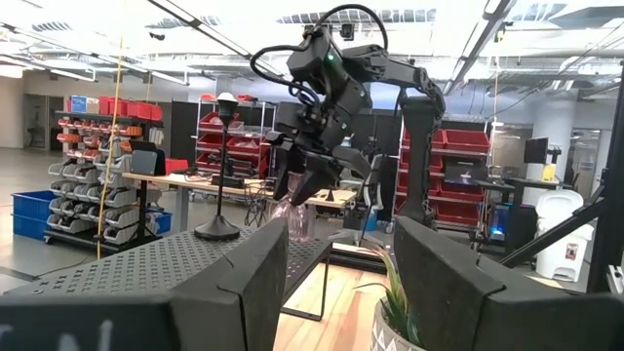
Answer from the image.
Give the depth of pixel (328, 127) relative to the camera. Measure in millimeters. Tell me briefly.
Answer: The depth of pixel (328, 127) is 449mm.
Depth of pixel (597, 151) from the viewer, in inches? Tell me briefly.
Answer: In camera coordinates, pixel (597, 151) has a depth of 155in.
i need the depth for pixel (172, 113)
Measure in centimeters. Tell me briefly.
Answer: Pixel (172, 113) lies at roughly 514cm from the camera.
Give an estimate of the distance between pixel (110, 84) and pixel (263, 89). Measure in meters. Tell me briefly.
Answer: A straight line from pixel (110, 84) to pixel (263, 89) would be 2.36m long.
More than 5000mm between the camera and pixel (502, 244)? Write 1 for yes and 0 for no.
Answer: 0
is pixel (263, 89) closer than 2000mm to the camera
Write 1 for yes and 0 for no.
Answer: 0
